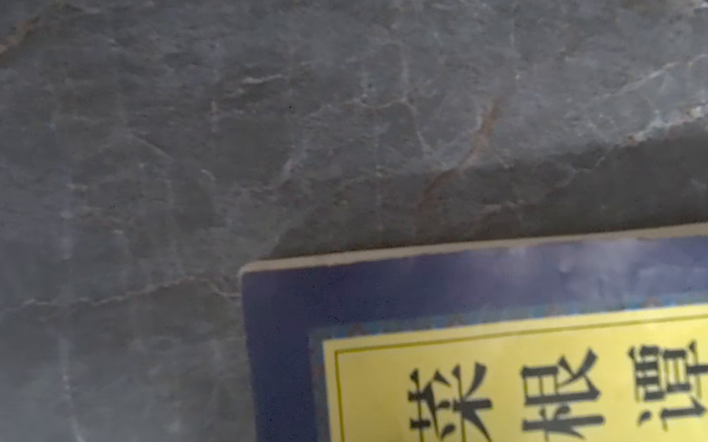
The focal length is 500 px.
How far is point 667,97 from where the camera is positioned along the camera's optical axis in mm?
116

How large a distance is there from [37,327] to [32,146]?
3.6 centimetres

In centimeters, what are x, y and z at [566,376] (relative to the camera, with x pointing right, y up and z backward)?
(4.4, -3.0, -10.1)

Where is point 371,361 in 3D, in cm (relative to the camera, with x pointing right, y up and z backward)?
(0.4, -2.7, -10.2)

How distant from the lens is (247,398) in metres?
0.114

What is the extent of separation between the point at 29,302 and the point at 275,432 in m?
0.059

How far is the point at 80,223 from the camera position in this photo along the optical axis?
0.111 meters

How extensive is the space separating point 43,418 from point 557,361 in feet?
0.360

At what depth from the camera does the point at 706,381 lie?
10.0 cm

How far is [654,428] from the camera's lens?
0.329 feet

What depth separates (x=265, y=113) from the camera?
4.43 inches

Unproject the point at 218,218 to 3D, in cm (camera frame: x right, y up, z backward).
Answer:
(-3.0, 0.1, -11.3)

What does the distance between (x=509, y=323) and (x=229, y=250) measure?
62 mm

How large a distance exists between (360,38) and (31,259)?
8.4 cm

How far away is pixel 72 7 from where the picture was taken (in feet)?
0.362

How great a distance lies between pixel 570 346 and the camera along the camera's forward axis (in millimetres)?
101

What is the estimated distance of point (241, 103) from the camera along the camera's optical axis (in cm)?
11.2
